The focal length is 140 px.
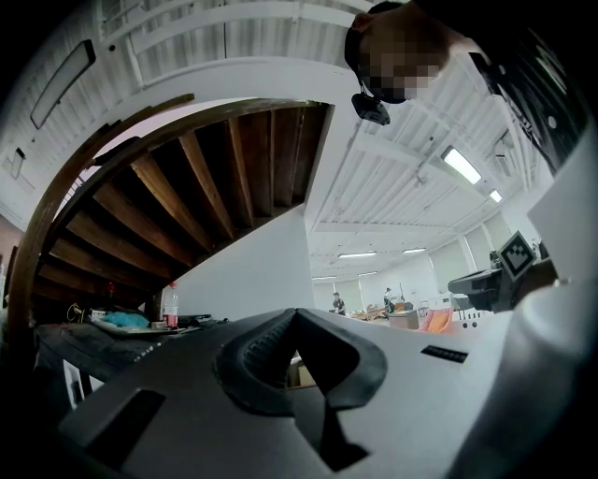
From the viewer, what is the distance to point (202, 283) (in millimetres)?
1306

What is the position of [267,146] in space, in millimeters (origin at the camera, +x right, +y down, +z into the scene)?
(-198, -670, 893)

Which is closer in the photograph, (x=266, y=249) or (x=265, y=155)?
(x=265, y=155)

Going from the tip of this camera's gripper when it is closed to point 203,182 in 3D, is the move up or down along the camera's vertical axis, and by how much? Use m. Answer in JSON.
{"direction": "up", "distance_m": 0.424}

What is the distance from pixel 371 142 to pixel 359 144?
13.6cm

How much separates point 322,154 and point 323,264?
10.929ft

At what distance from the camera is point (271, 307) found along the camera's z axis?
137.1 cm

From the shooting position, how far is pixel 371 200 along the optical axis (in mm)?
2119

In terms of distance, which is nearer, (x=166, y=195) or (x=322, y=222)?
(x=166, y=195)

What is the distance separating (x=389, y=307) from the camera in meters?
4.28

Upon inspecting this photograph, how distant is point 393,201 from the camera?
6.991ft

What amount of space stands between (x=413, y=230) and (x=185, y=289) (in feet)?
15.22

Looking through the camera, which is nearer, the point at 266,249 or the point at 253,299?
the point at 253,299

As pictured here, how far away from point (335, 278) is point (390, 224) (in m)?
2.68

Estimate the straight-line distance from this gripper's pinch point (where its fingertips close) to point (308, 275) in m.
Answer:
1.54

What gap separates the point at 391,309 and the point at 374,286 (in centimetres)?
107.6

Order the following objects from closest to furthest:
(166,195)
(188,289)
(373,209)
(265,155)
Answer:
(166,195)
(265,155)
(188,289)
(373,209)

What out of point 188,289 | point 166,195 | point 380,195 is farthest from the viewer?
point 380,195

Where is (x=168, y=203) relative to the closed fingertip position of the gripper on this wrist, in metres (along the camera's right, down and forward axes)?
(-0.816, -0.287, 0.597)

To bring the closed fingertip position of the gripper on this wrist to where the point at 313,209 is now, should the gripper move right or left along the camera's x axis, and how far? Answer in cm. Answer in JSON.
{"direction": "right", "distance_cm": 23.4}

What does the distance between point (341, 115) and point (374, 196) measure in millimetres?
1550

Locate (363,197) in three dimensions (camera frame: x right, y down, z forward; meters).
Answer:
(1.060, -0.662, 2.042)

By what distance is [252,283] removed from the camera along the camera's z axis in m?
1.43

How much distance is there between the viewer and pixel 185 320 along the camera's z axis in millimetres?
714

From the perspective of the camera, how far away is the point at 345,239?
3194 mm

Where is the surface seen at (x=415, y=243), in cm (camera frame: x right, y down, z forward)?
(392.1, 12.1, 380.6)

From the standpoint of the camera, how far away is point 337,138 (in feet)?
3.23
